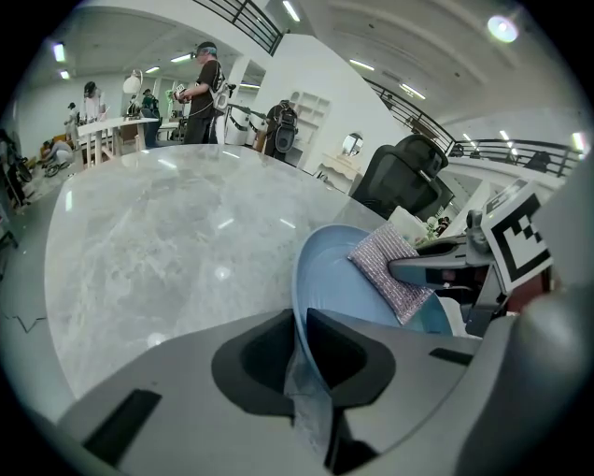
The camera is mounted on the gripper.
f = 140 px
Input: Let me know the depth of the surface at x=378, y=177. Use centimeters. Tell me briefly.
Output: Along the camera's viewing axis, the surface at x=378, y=177 is 63.1 cm out.
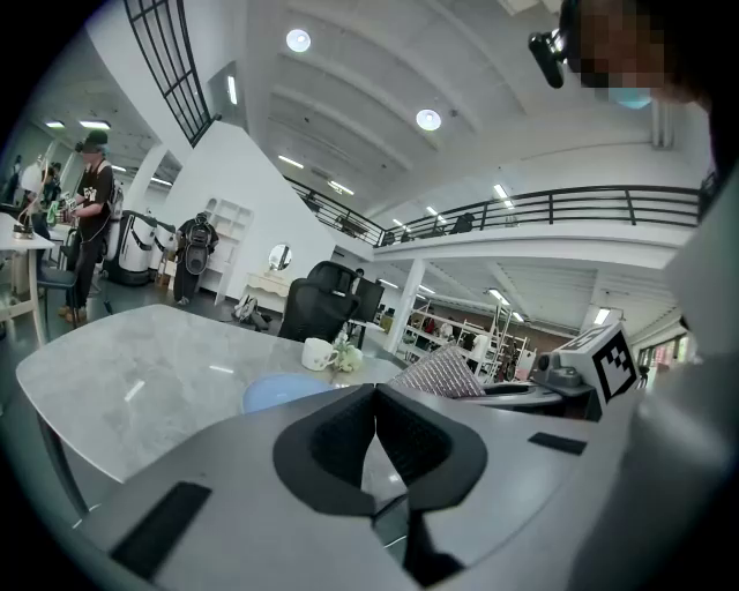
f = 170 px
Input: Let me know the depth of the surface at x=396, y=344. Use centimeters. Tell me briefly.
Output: Along the camera's viewing axis, the surface at x=396, y=344 is 403.9 cm out.
